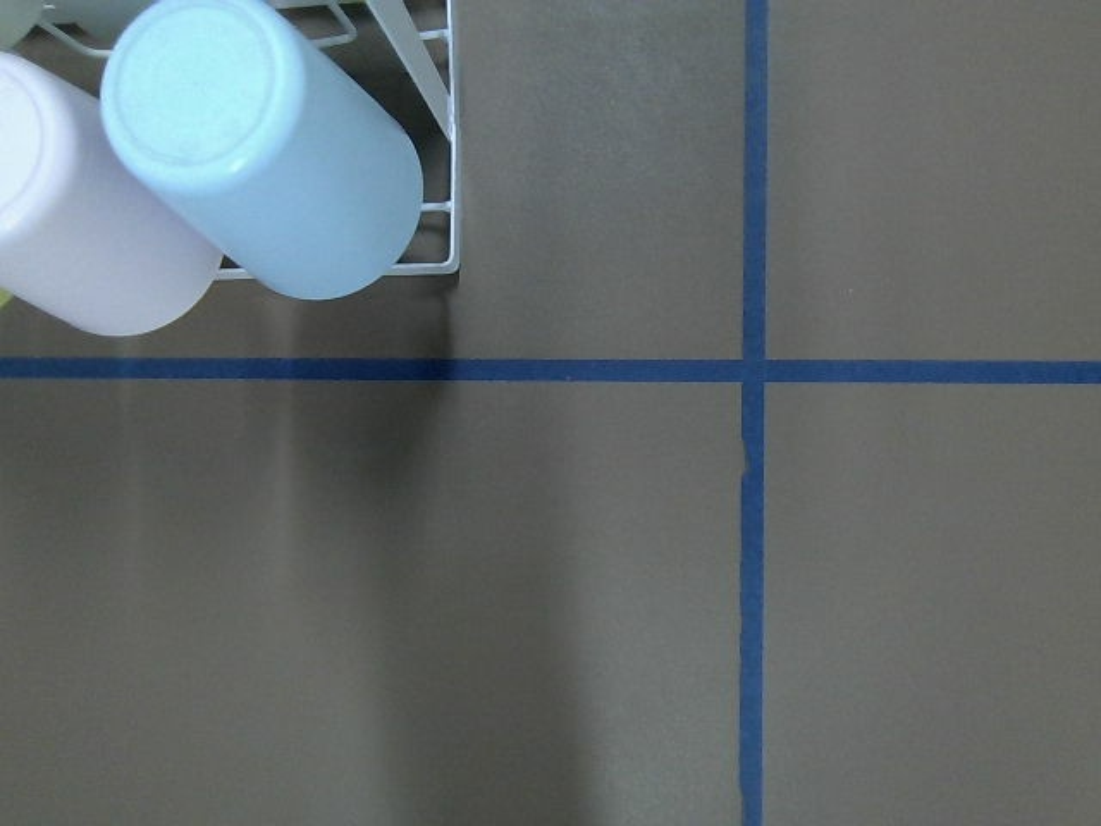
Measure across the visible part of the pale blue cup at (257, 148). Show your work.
True size ~ 5.9 cm
Edge pixels: (190, 223), (335, 64)
Size in the image = sqrt((335 - 190)**2 + (223 - 64)**2) = 215 px
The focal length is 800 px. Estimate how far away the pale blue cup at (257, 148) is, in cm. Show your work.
Distance = focal length * true size / size in the image = 800 * 5.9 / 215 = 22.0 cm
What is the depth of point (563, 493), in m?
0.354
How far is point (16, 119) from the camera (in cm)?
20.8
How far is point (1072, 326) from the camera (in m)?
0.339
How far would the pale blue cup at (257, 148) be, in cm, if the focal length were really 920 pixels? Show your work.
Distance = focal length * true size / size in the image = 920 * 5.9 / 215 = 25.2 cm
